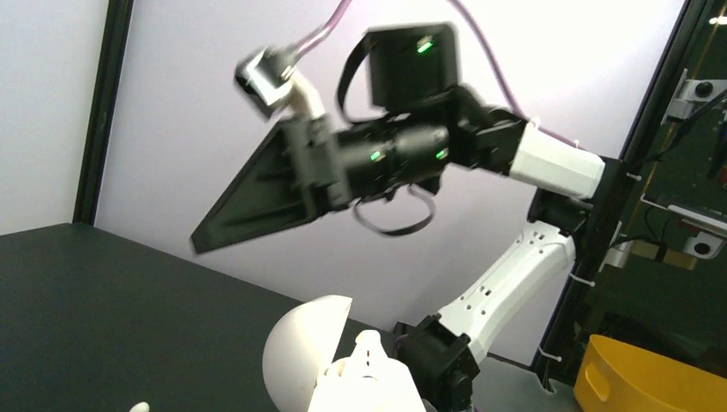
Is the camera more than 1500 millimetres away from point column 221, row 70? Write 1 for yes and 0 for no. 0
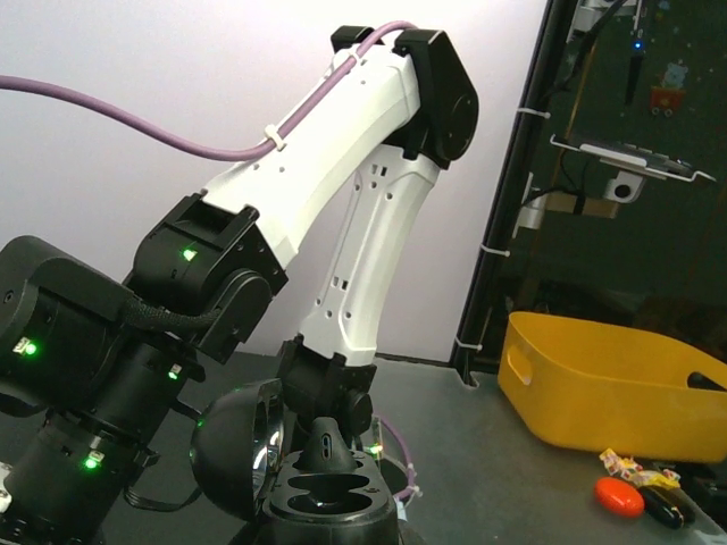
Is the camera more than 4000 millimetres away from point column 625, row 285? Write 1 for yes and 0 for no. 0
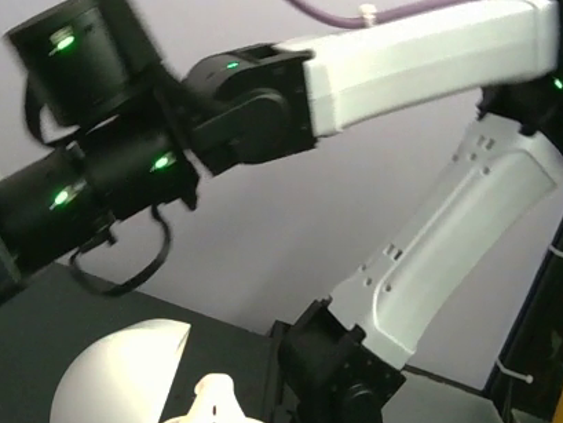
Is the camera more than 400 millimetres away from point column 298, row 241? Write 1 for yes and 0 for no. 1
